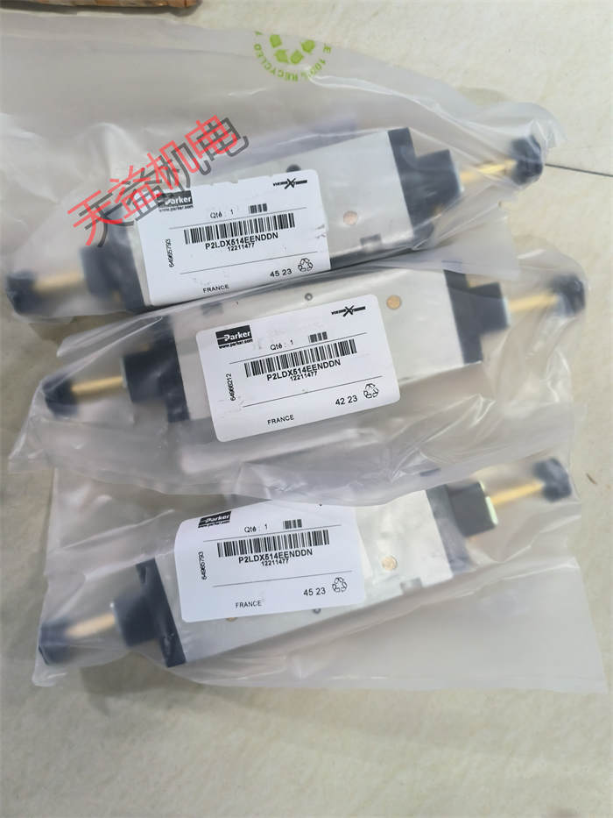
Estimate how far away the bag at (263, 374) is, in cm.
28.9
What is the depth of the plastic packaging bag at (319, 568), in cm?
31.3
